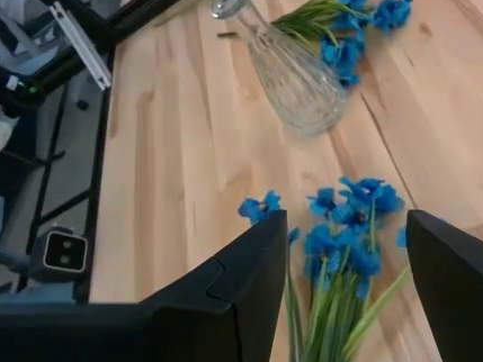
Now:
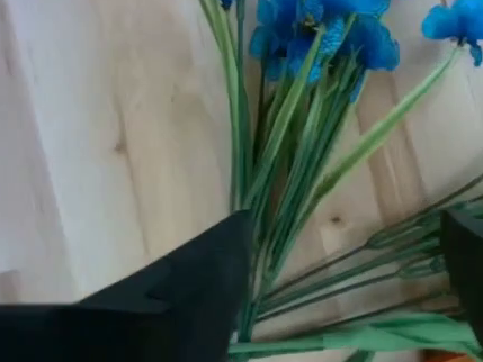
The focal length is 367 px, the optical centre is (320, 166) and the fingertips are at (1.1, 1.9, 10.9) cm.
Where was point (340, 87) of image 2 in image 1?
[349, 290]
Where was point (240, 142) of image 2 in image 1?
[295, 339]
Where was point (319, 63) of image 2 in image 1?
[327, 278]
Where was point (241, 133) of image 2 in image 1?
[295, 333]
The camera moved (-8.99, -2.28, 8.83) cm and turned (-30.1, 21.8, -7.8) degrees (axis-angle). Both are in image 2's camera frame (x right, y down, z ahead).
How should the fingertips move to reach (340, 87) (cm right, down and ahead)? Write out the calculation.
In image 1: (349, 290)
Lens distortion: small
Corrected for the turn = (349, 290) rotated by (30.1, -21.8, 7.8) degrees = (200, 84)
Shift in x = 200 - 340 = -140 px
Pixels from centre = 200 - 320 = -120 px
Depth = (focal length · move right - pixels from centre · move ahead) / shift = (367 · (-8.99) - (-120) · 8.83) / (-140) = (-3299.33 - (-1059.6)) / (-140) = -2239.73 / (-140) = 16.0 cm
Right of the camera = (x - centre x) · depth / focal length = (340 - 320) · 16.0 / 367 = 0.9 cm
Down from the camera = (y - centre y) · depth / focal length = (87 - 166) · 16.0 / 367 = -3.4 cm
From the fingertips = (right, down, depth) - fingertips = (0.9, -3.4, 16.0) - (1.1, 1.9, 10.9) = (-0.2, -5.3, 5.1) cm
Is that point where the fingertips would close? no
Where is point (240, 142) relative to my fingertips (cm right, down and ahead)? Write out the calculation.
In image 1: (295, 339)
Lens distortion: small
Corrected for the turn = (295, 339) rotated by (30.1, -21.8, 7.8) degrees = (139, 125)
Shift in x = 139 - 240 = -101 px
Pixels from centre = 139 - 320 = -181 px
Depth = (focal length · move right - pixels from centre · move ahead) / shift = (367 · (-8.99) - (-181) · 8.83) / (-101) = (-3299.33 - (-1598.23)) / (-101) = -1701.1 / (-101) = 16.8 cm
Right of the camera = (x - centre x) · depth / focal length = (240 - 320) · 16.8 / 367 = -3.7 cm
Down from the camera = (y - centre y) · depth / focal length = (142 - 166) · 16.8 / 367 = -1.1 cm
From the fingertips = (right, down, depth) - fingertips = (-3.7, -1.1, 16.8) - (1.1, 1.9, 10.9) = (-4.8, -3.0, 5.9) cm
Is that point where the fingertips would close? no
